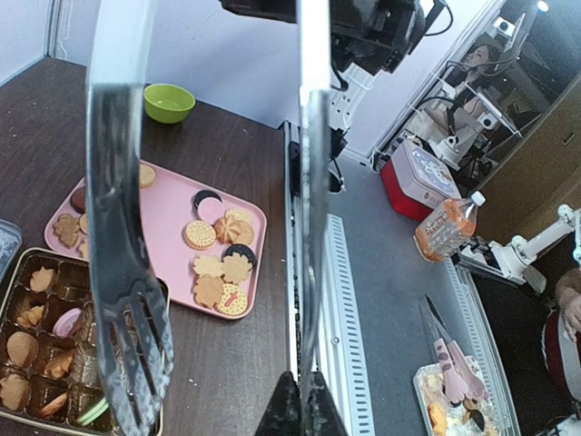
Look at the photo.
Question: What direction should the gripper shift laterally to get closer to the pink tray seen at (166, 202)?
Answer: Left.

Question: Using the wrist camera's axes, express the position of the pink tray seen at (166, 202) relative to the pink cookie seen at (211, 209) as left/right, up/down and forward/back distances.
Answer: Left by 7.0 cm; up by 1.1 cm; back by 1.6 cm.

